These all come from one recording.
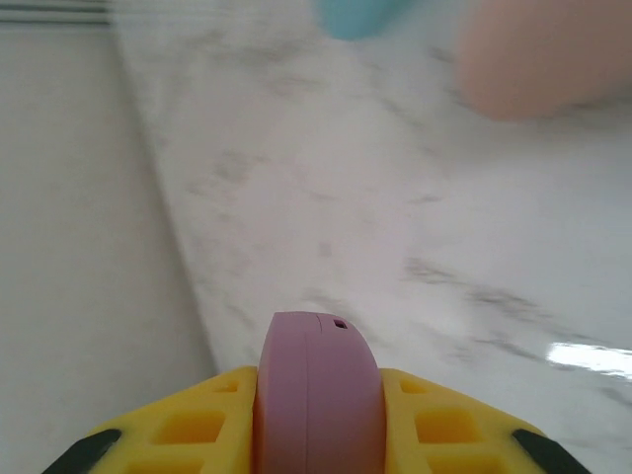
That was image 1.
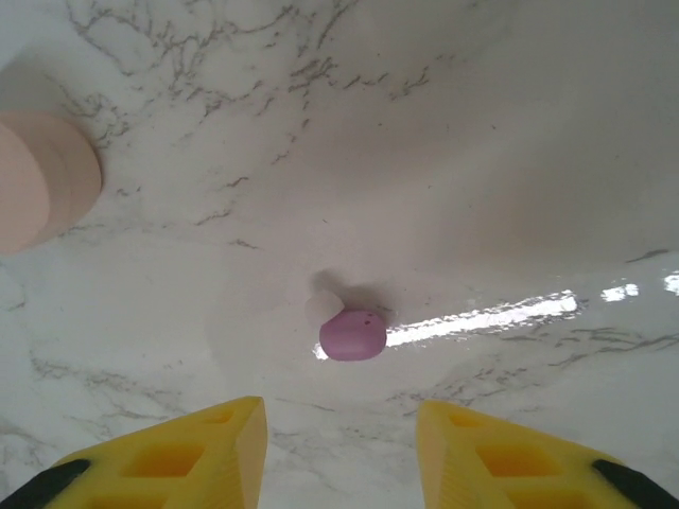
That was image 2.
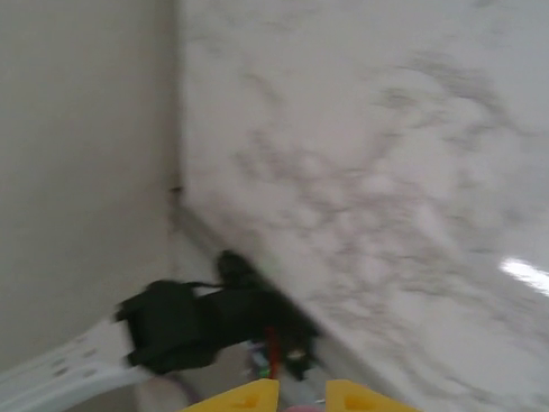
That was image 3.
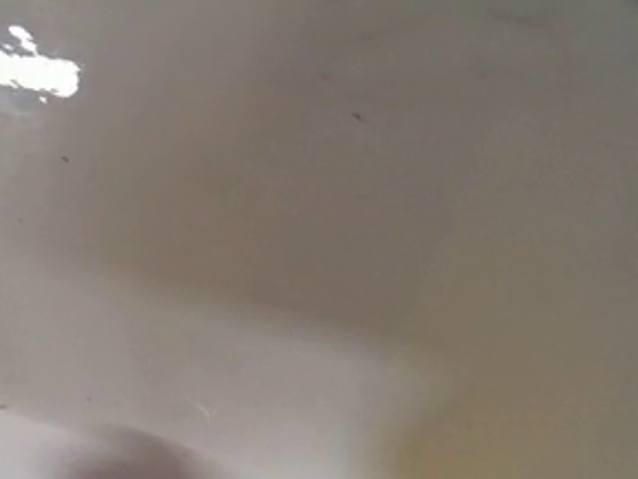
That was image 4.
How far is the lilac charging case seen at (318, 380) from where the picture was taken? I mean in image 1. Depth: 7.5 cm.
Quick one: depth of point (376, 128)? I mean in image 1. The camera is 20.0 cm from point (376, 128).
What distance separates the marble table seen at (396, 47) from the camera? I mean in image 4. Close to 7.2 cm.
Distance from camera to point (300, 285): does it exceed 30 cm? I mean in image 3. Yes.
